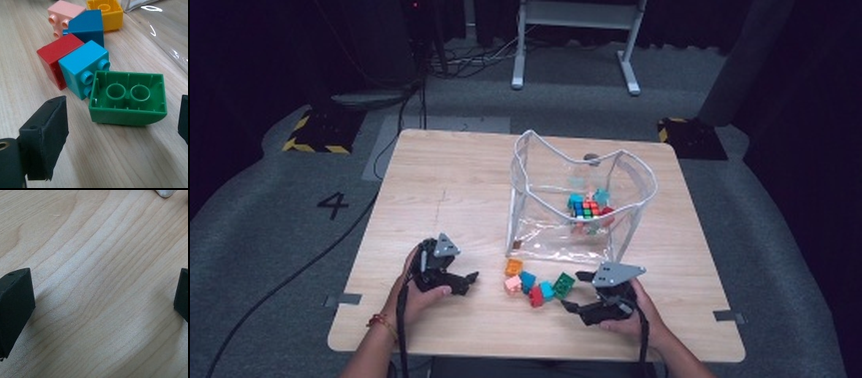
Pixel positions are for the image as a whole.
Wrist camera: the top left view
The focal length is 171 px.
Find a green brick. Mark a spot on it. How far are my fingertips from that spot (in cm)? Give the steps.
Where the fingertips would meet: pixel (122, 104), depth ≈ 11.2 cm
Green brick: pixel (127, 97), depth ≈ 11.5 cm
Forward = object depth - fingertip depth = 11.5 - 11.2 = 0.3 cm
Right of the fingertips ≈ 0.4 cm
Down from the fingertips ≈ -0.4 cm
Total distance = √(forward² + right² + down²) = √(0.3² + 0.4² + (-0.4)²) = 0.6 cm
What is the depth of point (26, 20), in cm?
20.2
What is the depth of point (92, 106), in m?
0.108
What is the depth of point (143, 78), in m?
0.119
